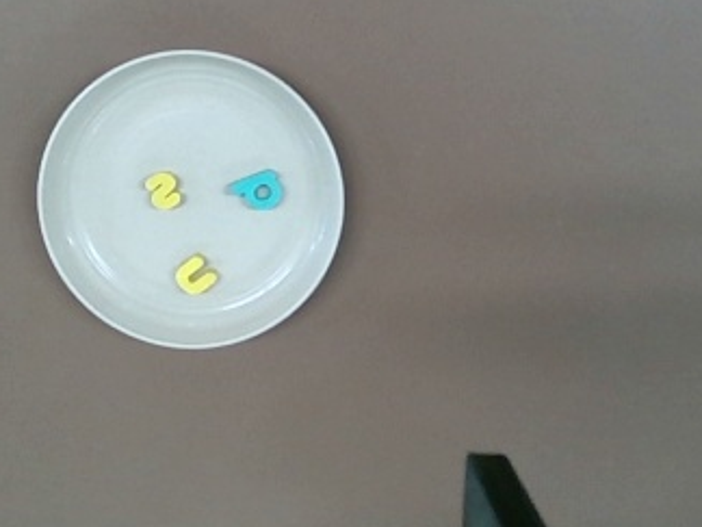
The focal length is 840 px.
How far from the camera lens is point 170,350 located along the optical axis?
1.932 ft

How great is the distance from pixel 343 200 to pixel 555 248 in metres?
0.154

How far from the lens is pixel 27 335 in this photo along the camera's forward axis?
0.578 m

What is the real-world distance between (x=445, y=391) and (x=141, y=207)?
9.76 inches

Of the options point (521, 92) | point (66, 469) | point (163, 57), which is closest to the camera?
point (163, 57)

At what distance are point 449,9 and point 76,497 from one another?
1.420 feet

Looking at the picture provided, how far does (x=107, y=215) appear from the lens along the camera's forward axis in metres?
0.551

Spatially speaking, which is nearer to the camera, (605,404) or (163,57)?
(163,57)

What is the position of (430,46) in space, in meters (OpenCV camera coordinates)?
(0.051, -0.142, 0.542)

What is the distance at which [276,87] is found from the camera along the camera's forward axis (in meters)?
0.525

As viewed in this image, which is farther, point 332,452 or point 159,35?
point 332,452

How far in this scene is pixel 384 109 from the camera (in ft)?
1.811

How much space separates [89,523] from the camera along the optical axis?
2.040ft

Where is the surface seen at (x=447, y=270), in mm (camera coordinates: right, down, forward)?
(65, 3, 587)

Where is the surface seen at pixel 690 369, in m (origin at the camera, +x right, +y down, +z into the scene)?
(0.237, 0.073, 0.621)

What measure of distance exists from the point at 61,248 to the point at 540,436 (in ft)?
1.182

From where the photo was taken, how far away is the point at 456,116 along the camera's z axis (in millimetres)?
557

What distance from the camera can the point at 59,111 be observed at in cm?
53.6

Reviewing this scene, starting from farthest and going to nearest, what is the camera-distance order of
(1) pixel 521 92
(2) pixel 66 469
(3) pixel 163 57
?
1. (2) pixel 66 469
2. (1) pixel 521 92
3. (3) pixel 163 57

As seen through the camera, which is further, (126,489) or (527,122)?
(126,489)

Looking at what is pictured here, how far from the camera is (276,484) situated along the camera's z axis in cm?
62.3

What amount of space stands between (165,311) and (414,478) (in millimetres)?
217

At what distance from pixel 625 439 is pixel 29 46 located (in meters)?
0.496
